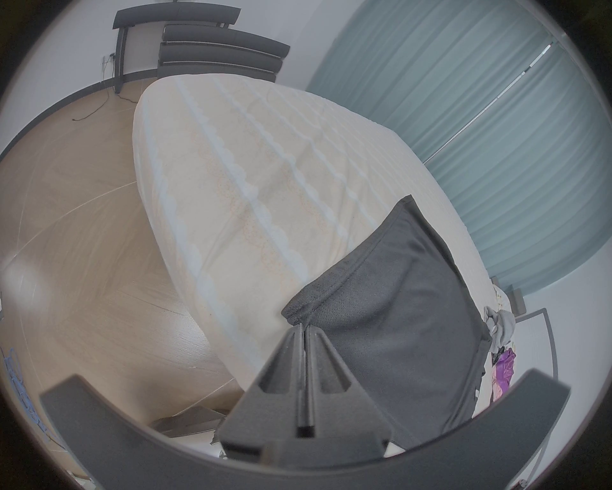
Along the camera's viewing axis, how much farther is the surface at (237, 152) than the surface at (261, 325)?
roughly 57 mm
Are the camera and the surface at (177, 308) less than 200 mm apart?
no
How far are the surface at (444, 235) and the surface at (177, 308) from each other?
roughly 832 mm
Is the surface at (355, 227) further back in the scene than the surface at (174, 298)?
no
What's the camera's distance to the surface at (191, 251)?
roughly 118 mm
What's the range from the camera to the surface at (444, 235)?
roughly 422 mm
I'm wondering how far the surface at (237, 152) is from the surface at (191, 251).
roughly 128 mm
